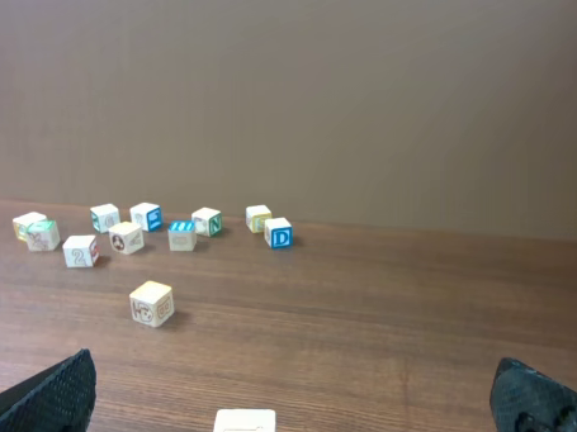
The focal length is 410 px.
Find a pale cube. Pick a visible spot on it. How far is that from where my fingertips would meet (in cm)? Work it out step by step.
Where the fingertips would meet: pixel (293, 377), depth ≈ 9.5 cm
Pale cube: pixel (150, 298), depth ≈ 39.4 cm
Ahead = object depth - fingertip depth = 39.4 - 9.5 = 29.9 cm
Right of the fingertips ≈ -13.8 cm
Down from the fingertips ≈ 3.4 cm
Distance = √(ahead² + right² + down²) = √(29.9² + (-13.8)² + 3.4²) = 33.1 cm
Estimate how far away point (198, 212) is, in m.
0.58
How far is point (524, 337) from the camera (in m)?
0.40
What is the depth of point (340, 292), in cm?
46.5
